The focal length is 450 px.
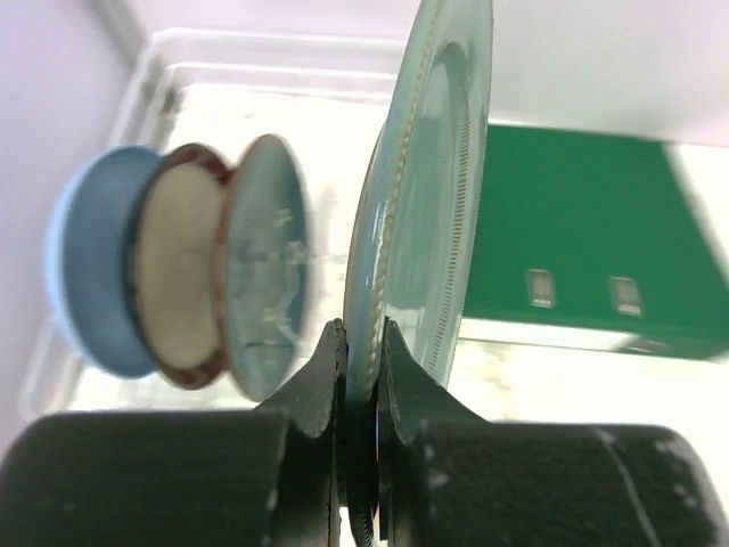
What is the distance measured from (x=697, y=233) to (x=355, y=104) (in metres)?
0.423

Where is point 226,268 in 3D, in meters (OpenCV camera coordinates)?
(-0.090, -0.004, 0.277)

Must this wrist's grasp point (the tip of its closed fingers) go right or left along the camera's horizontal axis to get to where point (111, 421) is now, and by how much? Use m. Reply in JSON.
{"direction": "left", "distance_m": 0.018}

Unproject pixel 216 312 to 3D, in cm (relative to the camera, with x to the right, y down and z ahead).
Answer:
(-9.5, 2.3, 27.5)

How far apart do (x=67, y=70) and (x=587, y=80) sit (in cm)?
55.4

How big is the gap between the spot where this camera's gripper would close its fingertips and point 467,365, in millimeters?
335

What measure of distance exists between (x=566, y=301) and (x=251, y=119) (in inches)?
17.17

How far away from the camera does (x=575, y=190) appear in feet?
1.626

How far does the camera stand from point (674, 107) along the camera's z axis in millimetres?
514

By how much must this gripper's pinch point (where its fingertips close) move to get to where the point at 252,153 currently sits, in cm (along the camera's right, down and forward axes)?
(-7.9, -10.1, 15.3)

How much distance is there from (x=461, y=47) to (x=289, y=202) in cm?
27.0

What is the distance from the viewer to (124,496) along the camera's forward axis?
0.031m

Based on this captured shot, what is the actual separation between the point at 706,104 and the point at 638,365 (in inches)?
12.19

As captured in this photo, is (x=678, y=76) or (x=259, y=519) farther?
(x=678, y=76)

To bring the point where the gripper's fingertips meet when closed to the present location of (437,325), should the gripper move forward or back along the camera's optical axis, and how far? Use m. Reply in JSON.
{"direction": "forward", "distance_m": 0.093}

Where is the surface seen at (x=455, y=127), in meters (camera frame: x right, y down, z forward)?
(0.038, -0.068, 0.204)

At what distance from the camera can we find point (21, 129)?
0.404 meters

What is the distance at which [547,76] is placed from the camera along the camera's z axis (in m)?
0.499

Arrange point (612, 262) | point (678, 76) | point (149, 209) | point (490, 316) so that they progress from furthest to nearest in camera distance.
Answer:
point (678, 76), point (612, 262), point (490, 316), point (149, 209)

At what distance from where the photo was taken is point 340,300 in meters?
0.484

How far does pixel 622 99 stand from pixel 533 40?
14.0cm

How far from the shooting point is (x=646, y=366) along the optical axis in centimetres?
45.9

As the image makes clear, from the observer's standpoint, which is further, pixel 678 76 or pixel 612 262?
pixel 678 76

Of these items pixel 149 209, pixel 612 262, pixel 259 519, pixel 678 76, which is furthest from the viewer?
pixel 678 76

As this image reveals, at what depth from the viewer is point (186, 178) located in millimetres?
360

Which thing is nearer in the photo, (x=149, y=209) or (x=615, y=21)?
(x=149, y=209)

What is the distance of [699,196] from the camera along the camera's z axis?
0.535m
